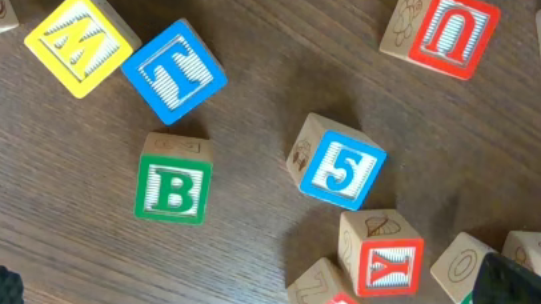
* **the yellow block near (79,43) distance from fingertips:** 11.2 centimetres.
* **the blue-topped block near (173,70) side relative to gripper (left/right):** Left.
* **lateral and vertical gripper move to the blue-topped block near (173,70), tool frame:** 2.3 centimetres left, then 2.1 centimetres up.
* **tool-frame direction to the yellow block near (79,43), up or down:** Up.
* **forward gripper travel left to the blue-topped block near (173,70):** 9.2 centimetres.
